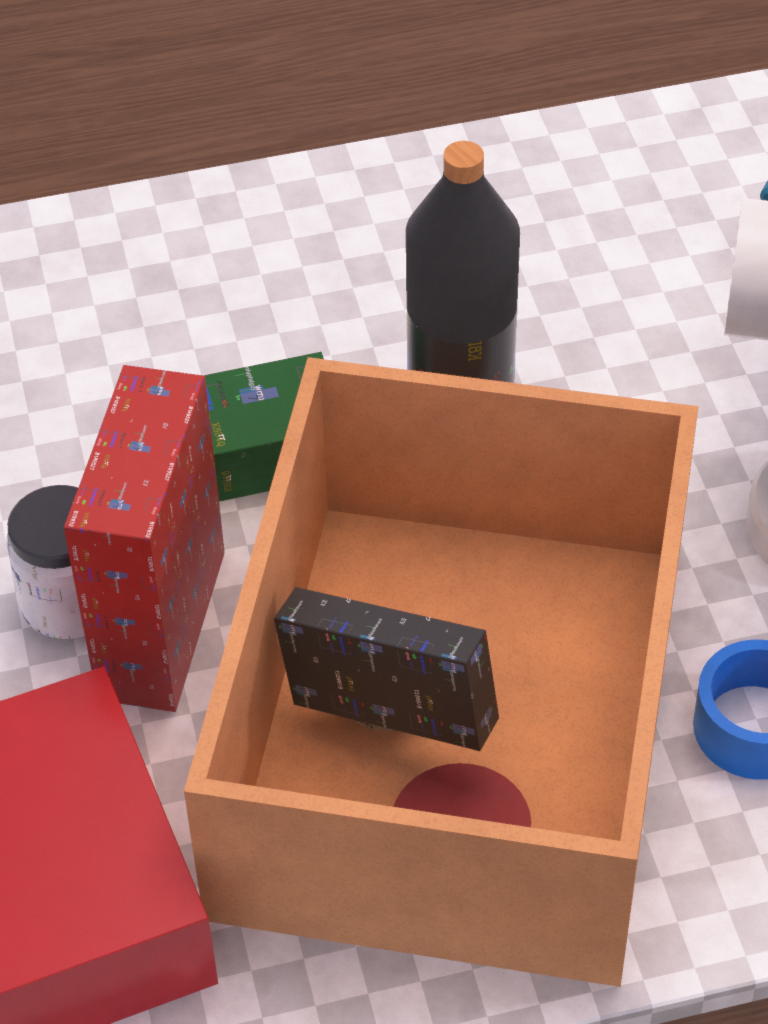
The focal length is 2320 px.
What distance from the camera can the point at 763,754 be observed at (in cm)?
170.5

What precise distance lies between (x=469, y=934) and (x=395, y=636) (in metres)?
0.214

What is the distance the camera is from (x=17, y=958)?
5.056 ft

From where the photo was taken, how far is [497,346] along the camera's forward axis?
71.85 inches

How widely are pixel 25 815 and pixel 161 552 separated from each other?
0.208 m

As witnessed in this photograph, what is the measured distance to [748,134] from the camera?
7.189ft

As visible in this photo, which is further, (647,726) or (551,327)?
(551,327)

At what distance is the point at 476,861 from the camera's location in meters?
1.530

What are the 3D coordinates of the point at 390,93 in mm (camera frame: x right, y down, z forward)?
(9, -586, 3250)

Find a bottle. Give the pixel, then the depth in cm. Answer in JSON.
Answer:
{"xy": [462, 274], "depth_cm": 175.1}

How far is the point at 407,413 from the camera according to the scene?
179.1 cm

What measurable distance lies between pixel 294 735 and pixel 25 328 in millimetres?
502

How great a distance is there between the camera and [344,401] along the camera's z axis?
70.64 inches

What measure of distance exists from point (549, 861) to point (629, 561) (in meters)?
0.406

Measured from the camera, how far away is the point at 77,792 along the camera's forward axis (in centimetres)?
162.4

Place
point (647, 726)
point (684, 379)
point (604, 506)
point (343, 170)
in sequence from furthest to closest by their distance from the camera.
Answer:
1. point (343, 170)
2. point (684, 379)
3. point (604, 506)
4. point (647, 726)

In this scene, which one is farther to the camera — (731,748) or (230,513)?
(230,513)

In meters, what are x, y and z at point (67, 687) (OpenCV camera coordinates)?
(-0.229, 0.127, 1.682)
